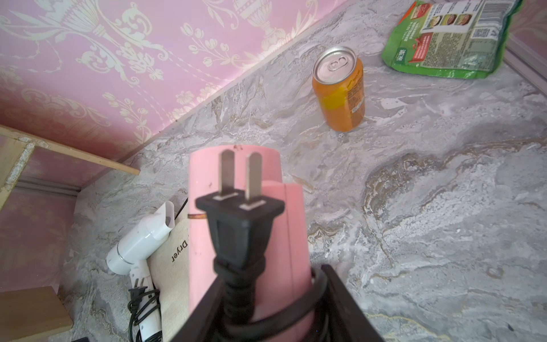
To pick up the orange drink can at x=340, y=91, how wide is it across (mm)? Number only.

65

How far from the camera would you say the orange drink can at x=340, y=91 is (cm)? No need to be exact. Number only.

24

